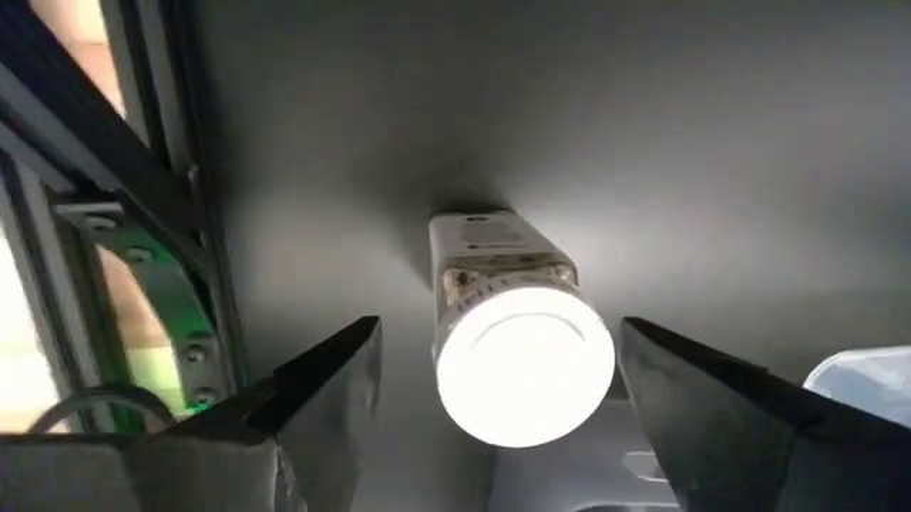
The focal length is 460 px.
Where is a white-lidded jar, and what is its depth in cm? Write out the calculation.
Pixel: (520, 349)
Edges: (436, 331), (604, 325)
Apparent size = √((604 - 436)² + (331 - 325)²) = 168 px
Actual size ≈ 4.2 cm
Depth = focal length × actual size / apparent size = 460 × 4.2 / 168 = 11.5 cm
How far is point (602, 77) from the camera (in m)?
0.202
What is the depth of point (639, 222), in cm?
22.1
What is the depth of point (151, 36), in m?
0.169
